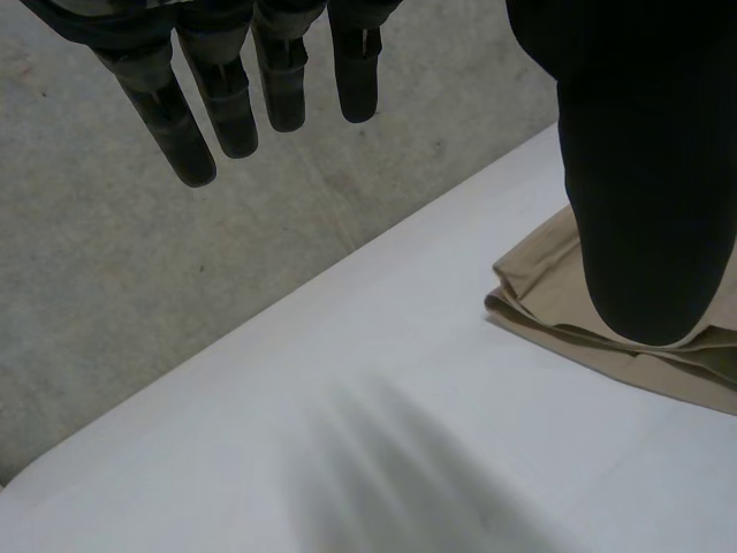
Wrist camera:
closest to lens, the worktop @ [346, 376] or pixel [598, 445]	pixel [598, 445]
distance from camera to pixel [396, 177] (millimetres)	729
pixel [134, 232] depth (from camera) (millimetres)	598
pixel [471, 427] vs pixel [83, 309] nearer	pixel [471, 427]
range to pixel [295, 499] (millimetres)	284
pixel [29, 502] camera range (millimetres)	472
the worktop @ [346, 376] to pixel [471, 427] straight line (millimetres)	148
